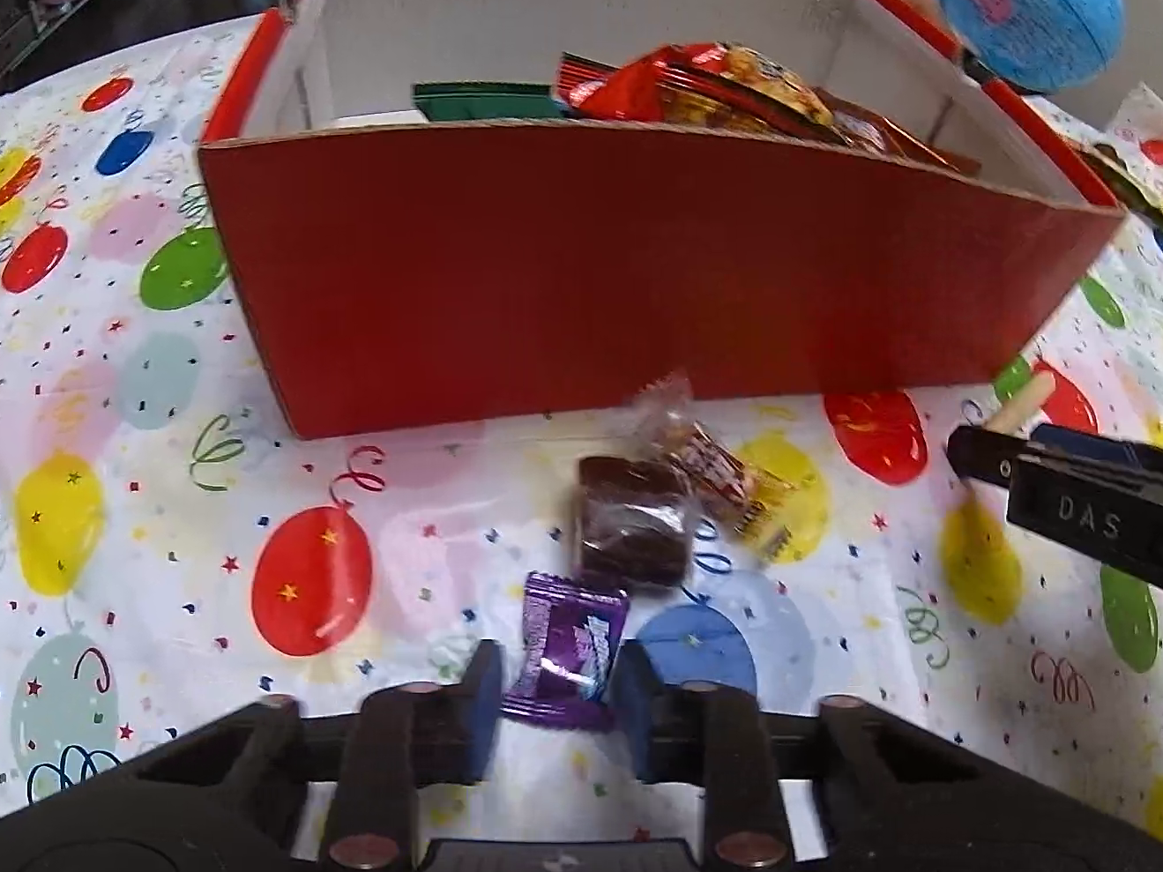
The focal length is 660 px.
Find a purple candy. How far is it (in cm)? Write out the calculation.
Location: (572, 625)
Endpoints: (553, 726), (581, 585)
Size in the image = √((581 − 553)² + (726 − 585)²) = 144 px
True size ≈ 3.7 cm
Distance = focal length × true size ÷ size in the image = 660 × 3.7 ÷ 144 = 17.0 cm
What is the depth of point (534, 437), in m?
0.205
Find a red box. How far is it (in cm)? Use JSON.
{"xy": [444, 271], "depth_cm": 14.4}
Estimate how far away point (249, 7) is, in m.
2.015
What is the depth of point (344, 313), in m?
0.151
